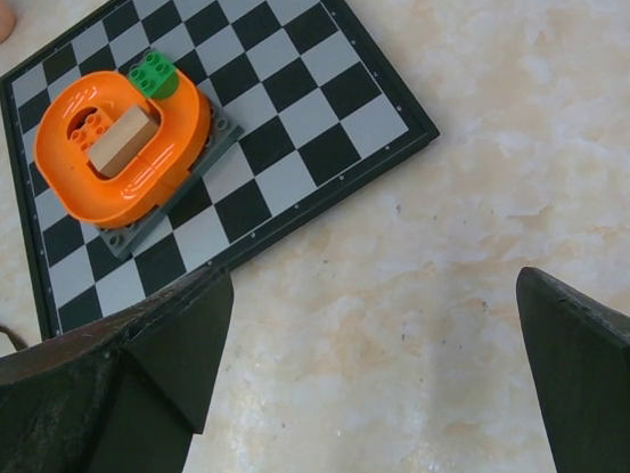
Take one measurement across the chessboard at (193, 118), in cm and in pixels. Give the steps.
Real span ≈ 31.4 cm
Endpoints: (22, 228), (353, 16)
Apparent span = √((353 − 22)² + (228 − 16)²) = 393 px
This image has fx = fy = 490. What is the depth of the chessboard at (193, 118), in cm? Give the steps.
Distance from the camera = focal length × real span / apparent span = 490 × 31.4 / 393 = 39.2 cm
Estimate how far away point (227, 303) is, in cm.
14.5
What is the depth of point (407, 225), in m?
0.323
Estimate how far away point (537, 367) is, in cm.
13.1
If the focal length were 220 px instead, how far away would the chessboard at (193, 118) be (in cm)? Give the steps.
Distance from the camera = focal length × real span / apparent span = 220 × 31.4 / 393 = 17.6 cm
